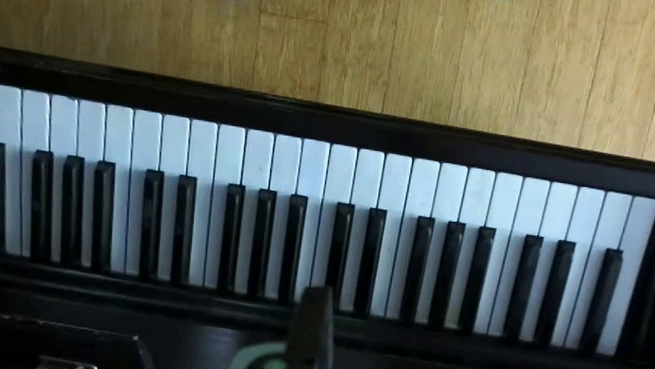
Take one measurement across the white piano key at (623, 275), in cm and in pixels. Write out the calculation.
True size ≈ 14.2 cm
Endpoints: (601, 353), (647, 198)
Size in the image = √((647 − 601)² + (353 − 198)²) = 162 px
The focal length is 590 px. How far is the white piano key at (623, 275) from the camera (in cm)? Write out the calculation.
Distance from the camera = focal length × true size / size in the image = 590 × 14.2 / 162 = 51.7 cm
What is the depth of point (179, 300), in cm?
51.0
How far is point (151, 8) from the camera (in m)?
1.17
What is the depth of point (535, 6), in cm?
114.5
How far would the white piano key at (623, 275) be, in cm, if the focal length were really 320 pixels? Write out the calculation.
Distance from the camera = focal length × true size / size in the image = 320 × 14.2 / 162 = 28.0 cm
